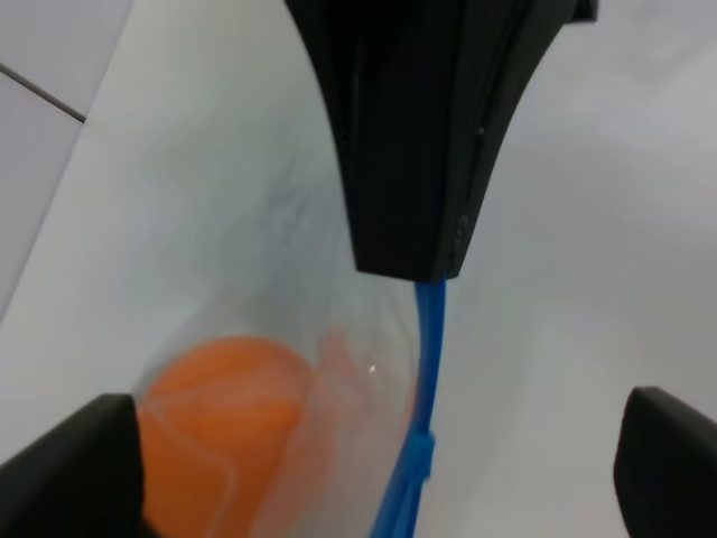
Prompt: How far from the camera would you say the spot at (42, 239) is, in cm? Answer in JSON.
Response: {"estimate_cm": 49.3}

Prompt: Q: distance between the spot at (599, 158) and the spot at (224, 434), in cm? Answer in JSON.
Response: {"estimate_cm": 20.8}

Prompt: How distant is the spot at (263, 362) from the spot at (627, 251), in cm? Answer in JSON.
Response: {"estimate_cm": 17.1}

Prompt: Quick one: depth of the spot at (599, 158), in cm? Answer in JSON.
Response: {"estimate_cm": 31.4}

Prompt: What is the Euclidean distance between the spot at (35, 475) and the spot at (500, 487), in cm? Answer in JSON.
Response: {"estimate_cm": 22.5}

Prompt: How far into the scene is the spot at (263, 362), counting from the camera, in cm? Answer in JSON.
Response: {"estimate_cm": 32.2}

